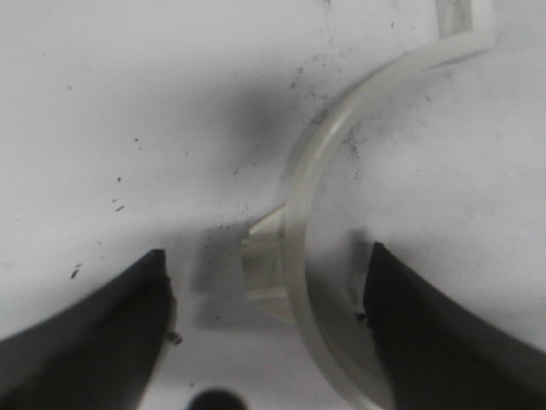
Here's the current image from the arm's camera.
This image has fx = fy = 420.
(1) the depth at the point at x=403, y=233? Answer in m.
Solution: 0.132 metres
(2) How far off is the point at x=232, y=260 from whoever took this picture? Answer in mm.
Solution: 133 millimetres
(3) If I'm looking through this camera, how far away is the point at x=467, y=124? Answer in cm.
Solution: 13.0 centimetres
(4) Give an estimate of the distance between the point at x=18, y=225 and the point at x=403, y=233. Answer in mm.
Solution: 120 millimetres
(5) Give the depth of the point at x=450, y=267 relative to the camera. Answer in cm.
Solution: 13.3 centimetres
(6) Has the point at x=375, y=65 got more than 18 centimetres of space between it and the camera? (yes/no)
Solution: No
